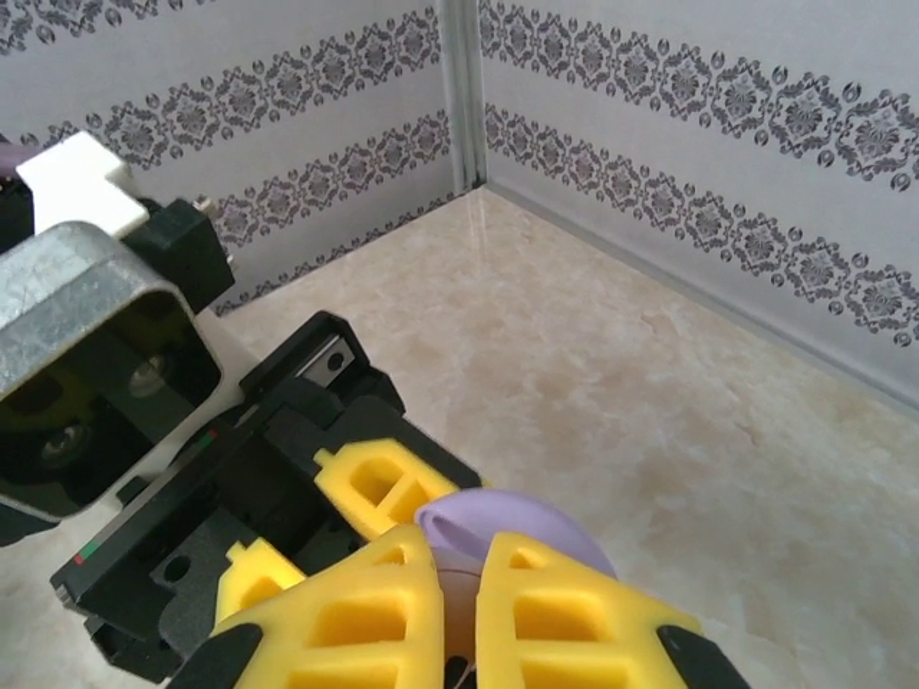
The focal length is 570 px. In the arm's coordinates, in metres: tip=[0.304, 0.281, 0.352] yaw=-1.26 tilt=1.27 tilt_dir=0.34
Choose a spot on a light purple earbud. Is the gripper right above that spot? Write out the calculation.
Light purple earbud: at (461, 523)
Where the gripper would land: below the picture
Offset right in the picture ≈ -0.001 m
Offset up in the picture ≈ 0.011 m
Picture right, in the arm's axes = (cos(yaw), sin(yaw)) = (cos(-1.26), sin(-1.26)) = (0.306, -0.952)
Picture up, in the arm's axes = (-sin(yaw), cos(yaw)) = (0.952, 0.306)
Move = offset right × picture right + offset up × picture up = -0.001 × (0.306, -0.952) + 0.011 × (0.952, 0.306) = (0.010, 0.004) m
Target = tip + move = (0.304, 0.281) + (0.010, 0.004) = (0.314, 0.285) m
Length of the move = √(0.010² + 0.004²) = 0.011 m
Lined up (within 0.02 m)? 0.011 < 0.02, so yes
